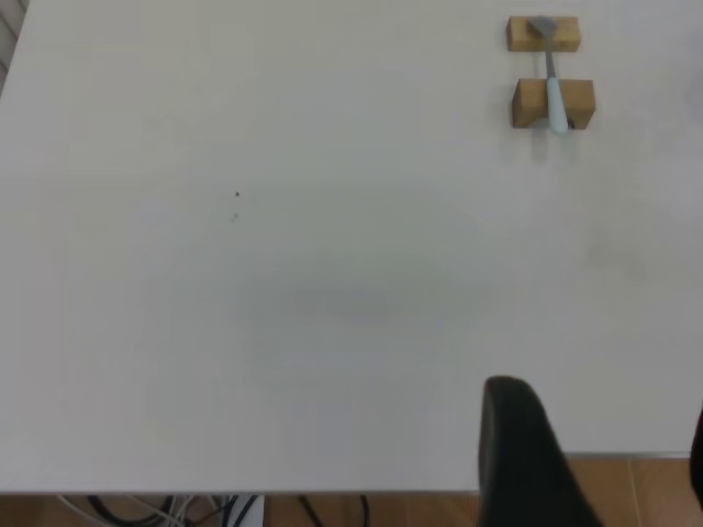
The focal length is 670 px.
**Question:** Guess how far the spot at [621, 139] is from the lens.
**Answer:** approximately 57.0 cm

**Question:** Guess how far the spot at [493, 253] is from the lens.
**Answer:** approximately 52.6 cm

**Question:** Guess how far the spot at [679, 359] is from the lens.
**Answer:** approximately 49.0 cm

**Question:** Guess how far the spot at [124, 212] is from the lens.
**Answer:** approximately 54.0 cm

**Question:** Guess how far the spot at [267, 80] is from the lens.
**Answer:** approximately 59.6 cm

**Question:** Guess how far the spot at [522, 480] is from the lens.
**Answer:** approximately 9.0 cm

